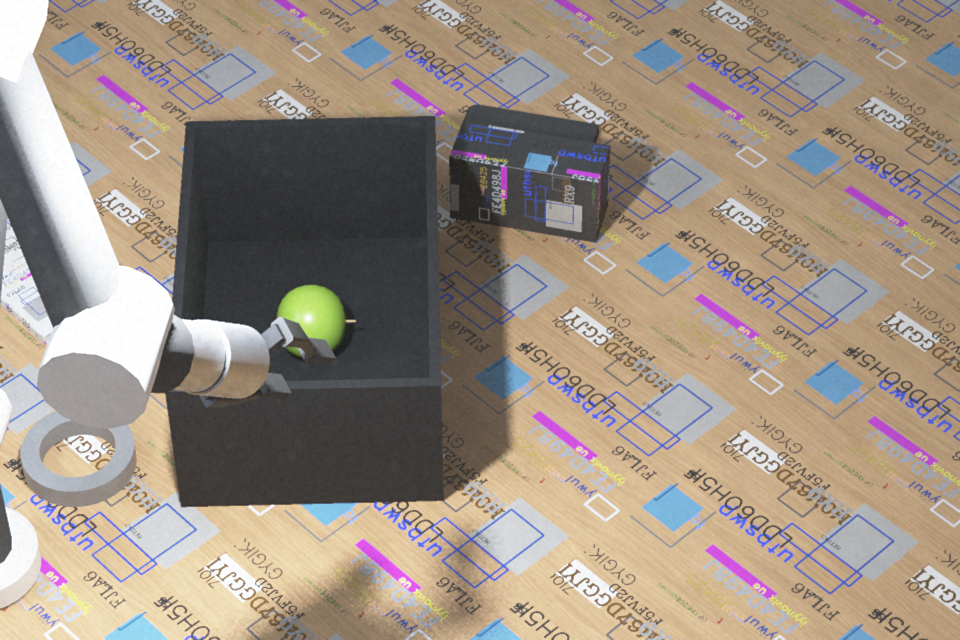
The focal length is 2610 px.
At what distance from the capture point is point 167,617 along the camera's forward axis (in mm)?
2485

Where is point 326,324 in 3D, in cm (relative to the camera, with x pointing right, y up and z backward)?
(-15.7, -0.5, -266.2)

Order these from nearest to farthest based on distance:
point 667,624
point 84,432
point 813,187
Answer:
point 667,624, point 84,432, point 813,187

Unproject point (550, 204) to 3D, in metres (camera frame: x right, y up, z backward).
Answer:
(0.076, 0.124, -2.806)

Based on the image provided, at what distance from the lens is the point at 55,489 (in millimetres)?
2564

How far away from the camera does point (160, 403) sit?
267.4 cm

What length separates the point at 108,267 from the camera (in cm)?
198.4

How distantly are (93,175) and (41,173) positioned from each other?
3.076ft

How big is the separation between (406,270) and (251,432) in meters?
0.368

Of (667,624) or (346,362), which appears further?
(346,362)

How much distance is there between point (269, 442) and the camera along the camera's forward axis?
251.1 cm

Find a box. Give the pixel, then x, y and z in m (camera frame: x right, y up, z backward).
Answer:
[529,181], at (0.053, 0.148, -2.789)

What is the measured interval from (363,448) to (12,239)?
53.9 centimetres

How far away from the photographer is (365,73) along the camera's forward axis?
302.6 centimetres

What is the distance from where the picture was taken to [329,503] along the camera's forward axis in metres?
2.580

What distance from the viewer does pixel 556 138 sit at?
2812 millimetres

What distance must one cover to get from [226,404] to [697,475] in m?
0.598
